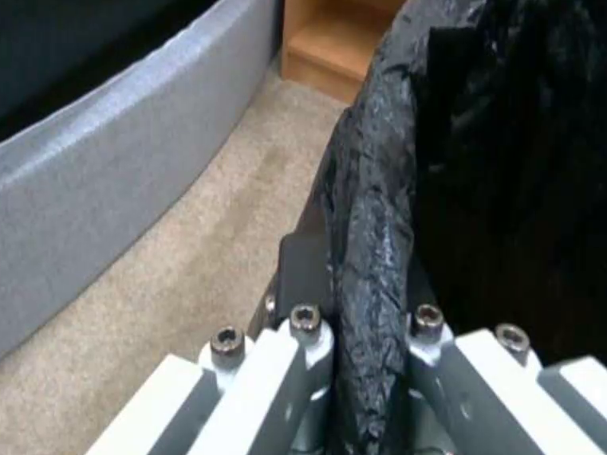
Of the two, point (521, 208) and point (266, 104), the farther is point (266, 104).
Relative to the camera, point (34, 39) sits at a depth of 41.4 cm.
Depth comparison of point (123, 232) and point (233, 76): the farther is point (233, 76).
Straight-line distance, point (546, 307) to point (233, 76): 61.8 cm.
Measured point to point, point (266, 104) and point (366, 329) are 79.4 cm apart.
